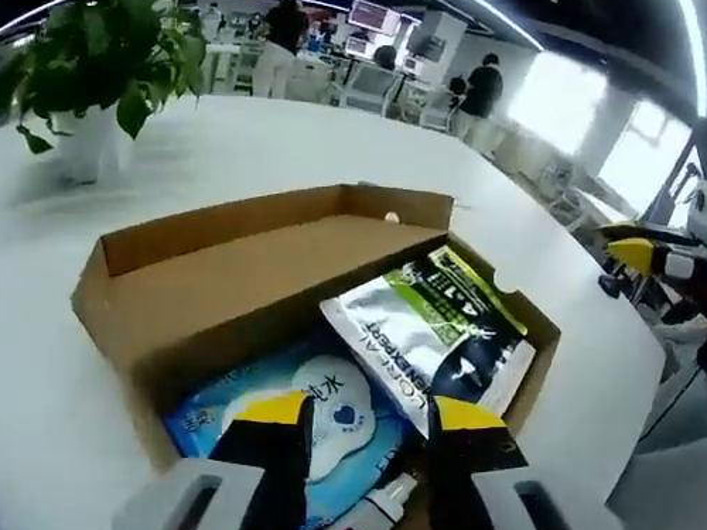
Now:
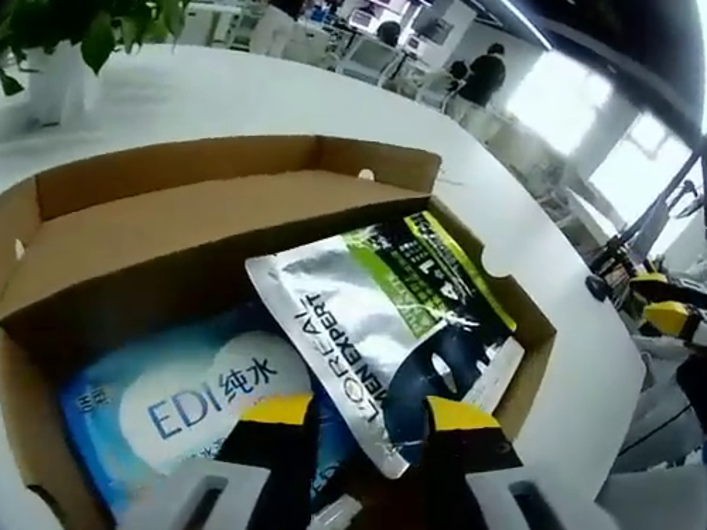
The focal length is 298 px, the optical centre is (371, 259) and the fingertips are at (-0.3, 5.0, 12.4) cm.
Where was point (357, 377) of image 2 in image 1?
[408, 379]
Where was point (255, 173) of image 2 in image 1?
[292, 223]
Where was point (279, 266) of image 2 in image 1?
[343, 304]
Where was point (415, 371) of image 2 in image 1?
[448, 371]
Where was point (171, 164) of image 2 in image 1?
[221, 223]
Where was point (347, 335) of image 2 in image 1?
[398, 350]
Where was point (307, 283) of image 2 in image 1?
[365, 315]
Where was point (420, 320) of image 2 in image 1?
[449, 334]
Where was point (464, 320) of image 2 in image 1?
[483, 330]
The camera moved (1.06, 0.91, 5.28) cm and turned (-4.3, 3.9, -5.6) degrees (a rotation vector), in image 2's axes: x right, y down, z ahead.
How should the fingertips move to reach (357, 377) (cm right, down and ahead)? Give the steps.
Match in image 1: (408, 379)
Lens distortion: too large to triangulate
Depth by eye ≈ 12.5 cm
Right of the camera ≈ -0.6 cm
Down from the camera ≈ 5.2 cm
Offset = (right, down, depth) − fingertips = (-0.6, 5.2, 12.5) − (-0.3, 5.0, 12.4) = (-0.3, 0.2, 0.1) cm
Between the fingers? yes
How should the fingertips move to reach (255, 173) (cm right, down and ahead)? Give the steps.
Match in image 1: (292, 223)
Lens distortion: too large to triangulate
Depth by eye ≈ 26.7 cm
Right of the camera ≈ -11.4 cm
Down from the camera ≈ -8.5 cm
Offset = (right, down, depth) − fingertips = (-11.4, -8.5, 26.7) − (-0.3, 5.0, 12.4) = (-11.1, -13.5, 14.3) cm
Between the fingers? no
